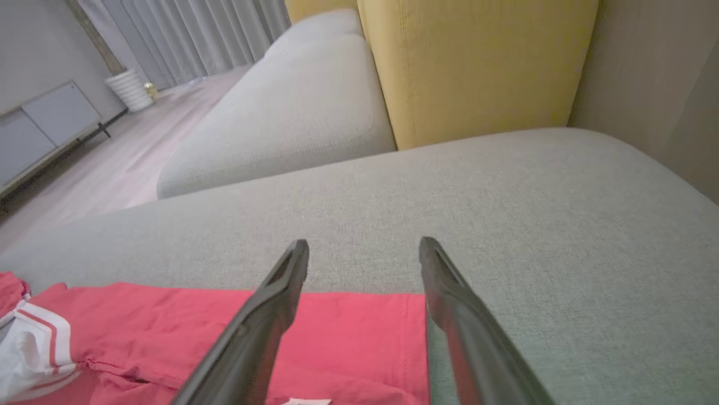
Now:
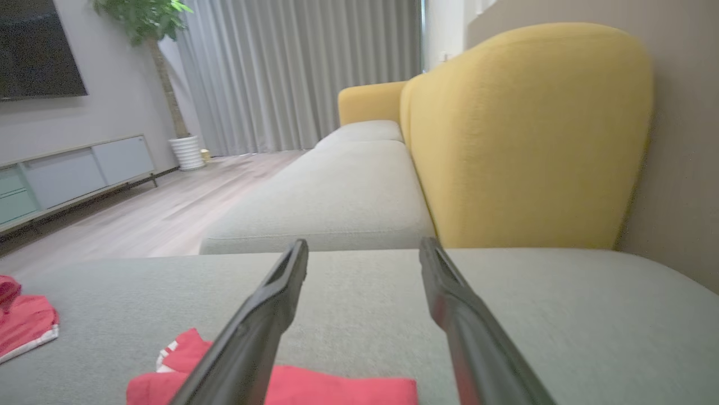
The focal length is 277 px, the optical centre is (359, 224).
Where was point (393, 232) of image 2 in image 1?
[345, 143]
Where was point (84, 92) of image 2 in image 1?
out of view
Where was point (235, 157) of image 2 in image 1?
[184, 85]
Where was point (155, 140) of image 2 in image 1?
[90, 83]
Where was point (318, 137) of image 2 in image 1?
[269, 43]
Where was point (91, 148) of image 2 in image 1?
[22, 109]
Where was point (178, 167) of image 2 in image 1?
[127, 110]
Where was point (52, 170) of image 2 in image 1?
out of view
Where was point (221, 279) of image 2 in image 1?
[170, 222]
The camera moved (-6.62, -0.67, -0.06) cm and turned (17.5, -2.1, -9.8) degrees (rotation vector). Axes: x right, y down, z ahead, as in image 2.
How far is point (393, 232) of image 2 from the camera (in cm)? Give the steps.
Same point in image 1: (345, 143)
Lens distortion: small
With the camera's turn undone = (345, 143) rotated by (-17.5, 2.1, 9.8) degrees = (362, 229)
Parallax in x = 362 - 393 = -31 px
Pixels from centre = 362 - 359 = 3 px
Depth = (focal length * move right - pixels from centre * move ahead) / parallax = (277 * (-6.62) - 3 * (-0.06)) / (-31) = (-1833.74 - (-0.18)) / (-31) = -1833.56 / (-31) = 59.1 cm
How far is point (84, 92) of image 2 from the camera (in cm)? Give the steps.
Same point in image 1: out of view, so can't triangulate
Depth by eye ≈ 223.9 cm
